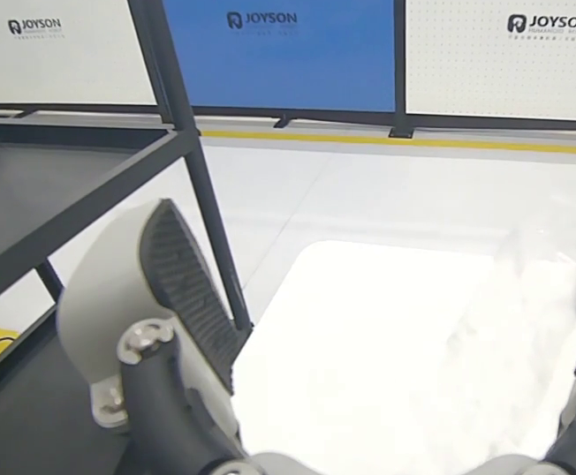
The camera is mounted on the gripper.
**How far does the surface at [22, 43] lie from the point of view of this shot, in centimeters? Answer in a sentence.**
In this image, the depth of the surface at [22, 43] is roughly 282.6 cm.

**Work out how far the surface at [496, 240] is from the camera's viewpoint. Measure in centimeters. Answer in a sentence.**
The distance between the lens and the surface at [496, 240] is 144.4 cm.

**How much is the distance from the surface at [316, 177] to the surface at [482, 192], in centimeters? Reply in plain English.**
Straight-line distance, the surface at [316, 177] to the surface at [482, 192]: 78.1 cm.

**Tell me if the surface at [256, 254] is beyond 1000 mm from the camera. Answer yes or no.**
Yes.

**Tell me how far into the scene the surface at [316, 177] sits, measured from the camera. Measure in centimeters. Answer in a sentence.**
The distance from the camera to the surface at [316, 177] is 204.2 cm.

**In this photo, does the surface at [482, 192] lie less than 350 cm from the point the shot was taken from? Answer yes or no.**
Yes.

